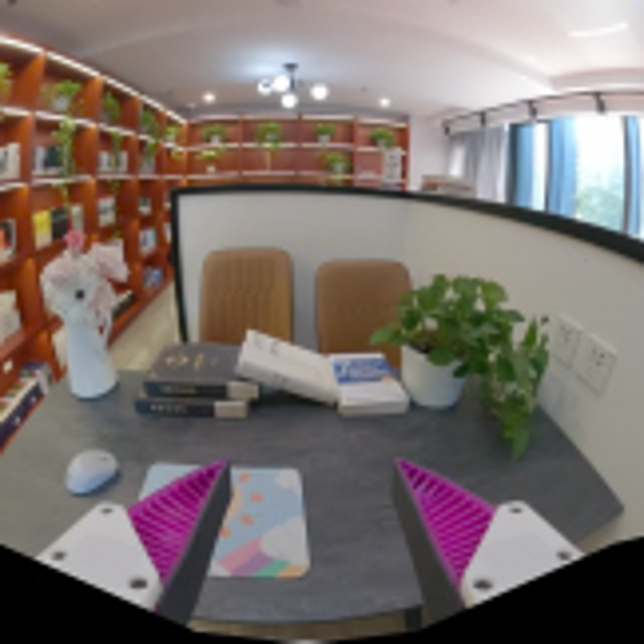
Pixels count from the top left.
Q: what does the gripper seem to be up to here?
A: it's held open over the desk, probably about to pick up or tidy something like the mouse or the mat.
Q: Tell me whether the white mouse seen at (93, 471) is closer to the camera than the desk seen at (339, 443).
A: yes
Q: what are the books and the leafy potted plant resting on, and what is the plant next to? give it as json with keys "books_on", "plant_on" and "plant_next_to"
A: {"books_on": "desk", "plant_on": "desk", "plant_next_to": "books"}
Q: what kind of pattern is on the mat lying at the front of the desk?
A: pastel clouds, orange spots and coloured stripes
